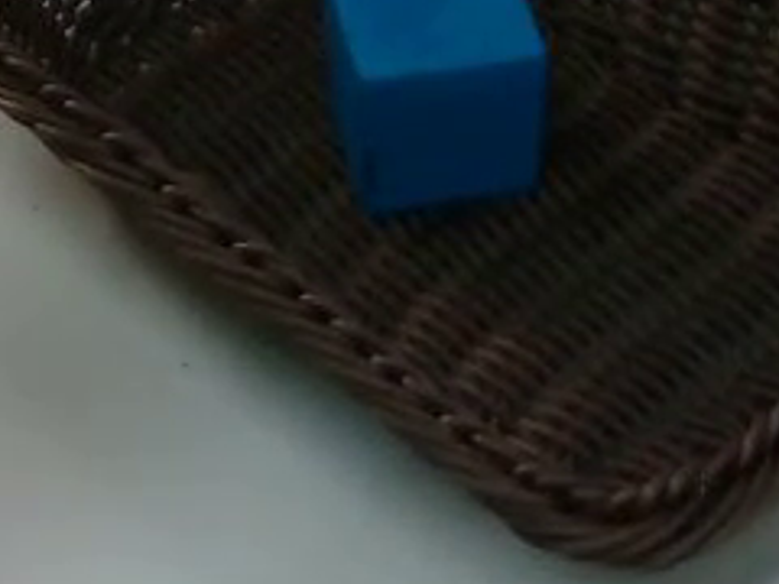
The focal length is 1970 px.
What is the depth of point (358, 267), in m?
0.522
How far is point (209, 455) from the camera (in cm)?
49.6
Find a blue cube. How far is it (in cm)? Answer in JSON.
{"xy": [436, 43], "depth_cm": 50.1}
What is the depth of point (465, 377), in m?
0.494
